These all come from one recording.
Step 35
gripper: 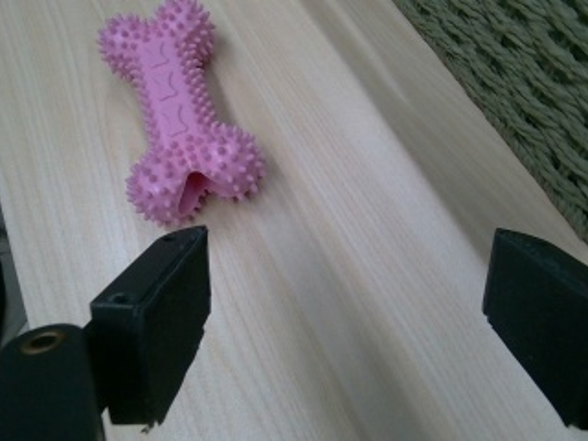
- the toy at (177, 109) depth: 17.5 cm.
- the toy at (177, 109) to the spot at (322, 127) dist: 6.8 cm.
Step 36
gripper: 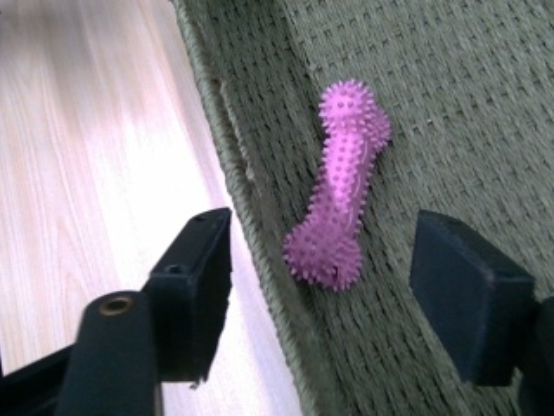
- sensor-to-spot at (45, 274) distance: 29.3 cm.
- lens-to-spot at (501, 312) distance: 6.9 cm.
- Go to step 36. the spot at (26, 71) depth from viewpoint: 34.9 cm.
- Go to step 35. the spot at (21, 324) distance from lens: 26.0 cm.
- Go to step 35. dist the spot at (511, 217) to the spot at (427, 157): 4.5 cm.
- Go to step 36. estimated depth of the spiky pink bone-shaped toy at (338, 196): 20.5 cm.
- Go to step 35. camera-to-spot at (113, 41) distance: 19.5 cm.
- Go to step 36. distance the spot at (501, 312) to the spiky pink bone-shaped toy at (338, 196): 13.9 cm.
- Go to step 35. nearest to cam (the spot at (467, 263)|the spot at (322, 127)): The spot at (467, 263).
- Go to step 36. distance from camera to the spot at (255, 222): 13.9 cm.
